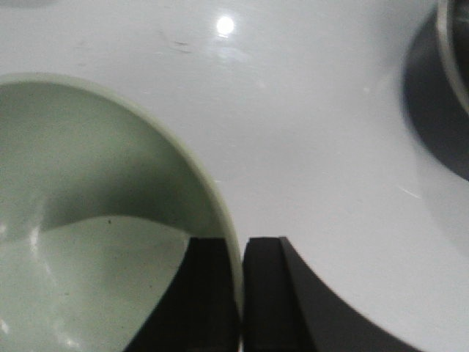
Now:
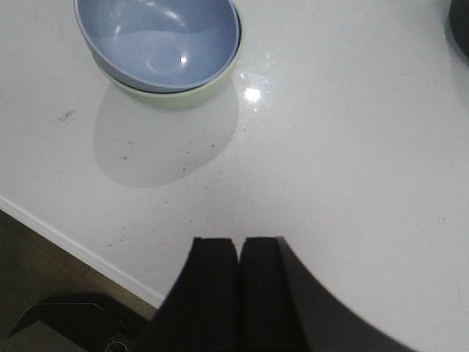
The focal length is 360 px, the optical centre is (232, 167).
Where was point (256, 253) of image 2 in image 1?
on the gripper
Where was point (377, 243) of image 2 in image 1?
out of view
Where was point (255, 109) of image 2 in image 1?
hidden
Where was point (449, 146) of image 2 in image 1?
[422, 290]
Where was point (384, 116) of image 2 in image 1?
[338, 264]
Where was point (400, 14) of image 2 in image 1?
[341, 99]
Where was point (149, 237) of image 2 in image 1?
out of view
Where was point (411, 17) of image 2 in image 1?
[357, 102]
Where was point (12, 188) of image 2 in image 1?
out of view
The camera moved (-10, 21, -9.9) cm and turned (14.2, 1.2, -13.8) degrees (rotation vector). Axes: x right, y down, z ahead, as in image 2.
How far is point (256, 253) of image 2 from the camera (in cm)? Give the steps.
In image 1: it moves with the camera, so can't triangulate
Depth ~ 10.6 cm
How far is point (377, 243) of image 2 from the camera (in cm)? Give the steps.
In image 1: out of view, so can't triangulate
Depth ~ 31.1 cm
